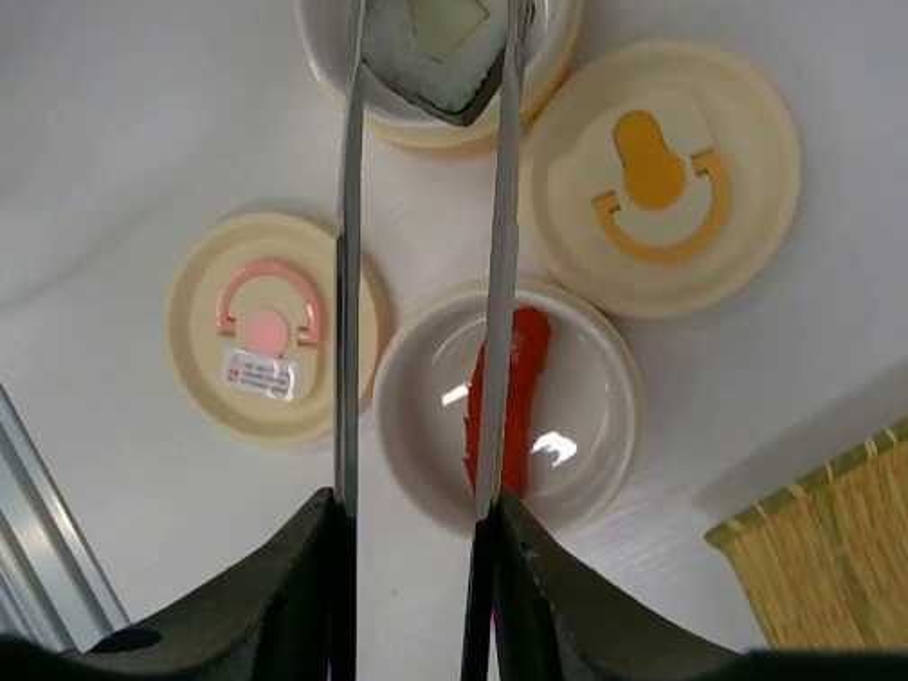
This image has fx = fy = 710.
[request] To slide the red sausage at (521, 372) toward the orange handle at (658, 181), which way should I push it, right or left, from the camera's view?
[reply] right
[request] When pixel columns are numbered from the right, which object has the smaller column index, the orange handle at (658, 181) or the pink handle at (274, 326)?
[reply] the orange handle
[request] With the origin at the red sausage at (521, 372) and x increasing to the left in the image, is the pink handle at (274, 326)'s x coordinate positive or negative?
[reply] positive
